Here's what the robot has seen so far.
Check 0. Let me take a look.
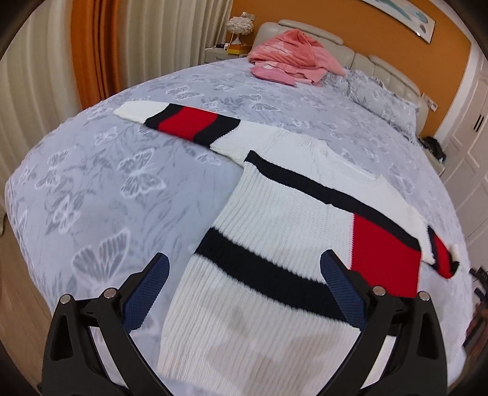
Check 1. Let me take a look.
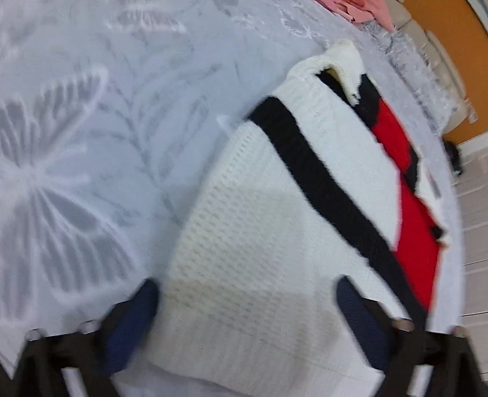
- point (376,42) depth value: 915 millimeters
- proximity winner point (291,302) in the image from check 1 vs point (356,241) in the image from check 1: point (291,302) in the image from check 1
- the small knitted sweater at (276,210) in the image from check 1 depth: 157 millimeters
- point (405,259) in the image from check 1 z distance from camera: 251 millimeters
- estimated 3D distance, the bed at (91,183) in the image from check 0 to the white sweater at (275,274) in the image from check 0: 338 millimeters
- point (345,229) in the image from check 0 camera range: 294 millimeters
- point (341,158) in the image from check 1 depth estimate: 225 millimeters
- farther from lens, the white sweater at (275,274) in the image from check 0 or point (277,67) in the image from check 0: point (277,67) in the image from check 0
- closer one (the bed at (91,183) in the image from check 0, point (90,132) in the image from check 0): the bed at (91,183) in the image from check 0
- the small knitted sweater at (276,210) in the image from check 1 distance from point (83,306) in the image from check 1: 137 millimeters
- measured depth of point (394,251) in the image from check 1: 237 millimeters
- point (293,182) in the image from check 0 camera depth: 342 millimeters
